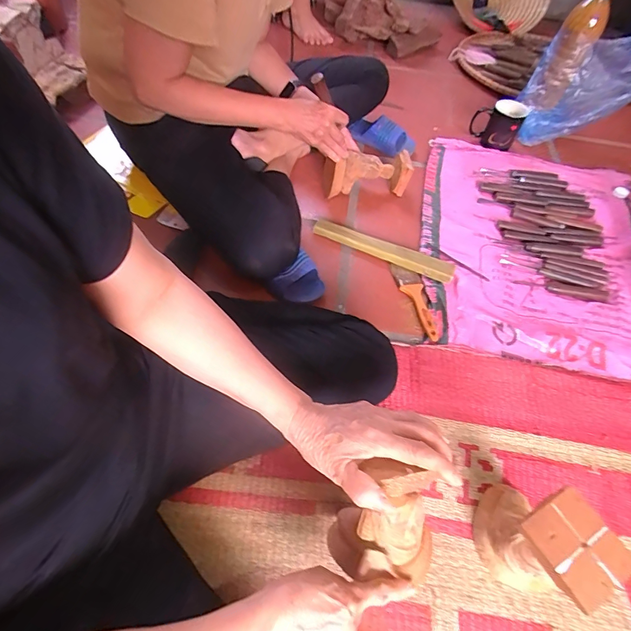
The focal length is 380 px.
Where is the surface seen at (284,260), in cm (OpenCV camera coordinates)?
(-5.0, -9.0, 61.8)

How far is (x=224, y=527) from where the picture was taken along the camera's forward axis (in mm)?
476

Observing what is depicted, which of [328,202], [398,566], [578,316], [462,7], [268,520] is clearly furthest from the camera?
[462,7]

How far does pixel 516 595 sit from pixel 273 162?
80.0 centimetres

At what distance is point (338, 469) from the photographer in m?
0.339

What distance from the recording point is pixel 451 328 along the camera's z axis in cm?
64.8

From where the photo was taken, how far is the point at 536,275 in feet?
2.398

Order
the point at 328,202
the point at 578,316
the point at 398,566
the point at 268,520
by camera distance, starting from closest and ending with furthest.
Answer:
the point at 398,566 < the point at 268,520 < the point at 578,316 < the point at 328,202

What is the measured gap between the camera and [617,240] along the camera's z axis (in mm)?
791

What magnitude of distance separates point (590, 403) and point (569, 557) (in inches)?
12.87

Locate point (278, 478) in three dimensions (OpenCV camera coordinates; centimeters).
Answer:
(-5.0, 22.0, 51.2)

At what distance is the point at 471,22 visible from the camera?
133.4 cm

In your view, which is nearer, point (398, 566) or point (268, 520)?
point (398, 566)

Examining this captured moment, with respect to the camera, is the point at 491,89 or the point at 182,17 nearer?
the point at 182,17

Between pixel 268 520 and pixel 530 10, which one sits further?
pixel 530 10

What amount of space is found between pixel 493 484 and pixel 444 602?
15.6 cm

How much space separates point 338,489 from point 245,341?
0.826 ft

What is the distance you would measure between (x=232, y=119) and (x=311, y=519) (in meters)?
0.637

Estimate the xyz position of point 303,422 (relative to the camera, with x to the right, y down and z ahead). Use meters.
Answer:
(-0.011, 0.104, 0.369)

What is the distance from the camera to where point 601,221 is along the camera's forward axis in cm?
80.7

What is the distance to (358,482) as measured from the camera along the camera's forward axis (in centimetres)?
32.5

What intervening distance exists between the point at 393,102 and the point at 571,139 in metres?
0.473

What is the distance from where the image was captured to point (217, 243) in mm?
651
